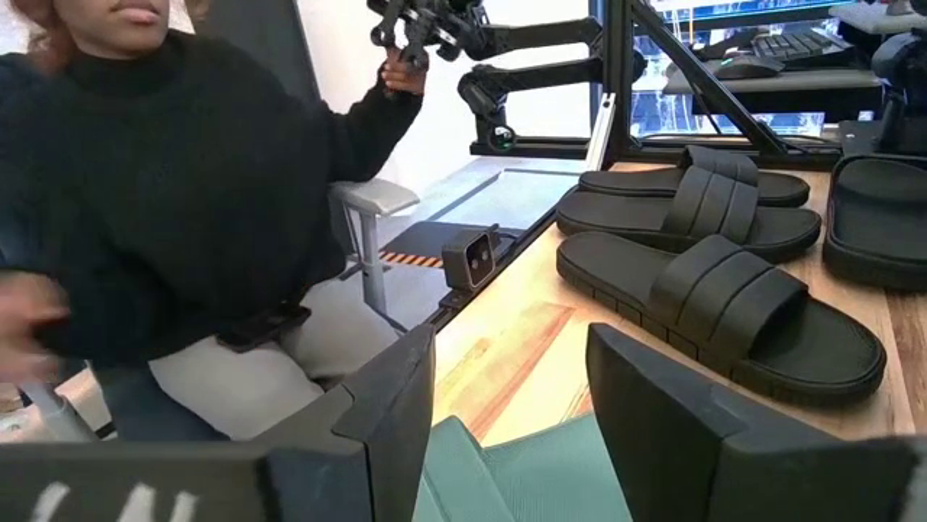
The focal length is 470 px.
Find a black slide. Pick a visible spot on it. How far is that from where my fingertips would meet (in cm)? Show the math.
Where the fingertips would meet: pixel (514, 343), depth ≈ 10.9 cm
Black slide: pixel (710, 297), depth ≈ 31.0 cm
Ahead = object depth − fingertip depth = 31.0 − 10.9 = 20.1 cm
Right of the fingertips ≈ 15.0 cm
Down from the fingertips ≈ 0.5 cm
Distance = √(ahead² + right² + down²) = √(20.1² + 15.0² + 0.5²) = 25.1 cm
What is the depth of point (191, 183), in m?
0.537
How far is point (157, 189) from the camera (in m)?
0.518
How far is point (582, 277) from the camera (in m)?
0.416
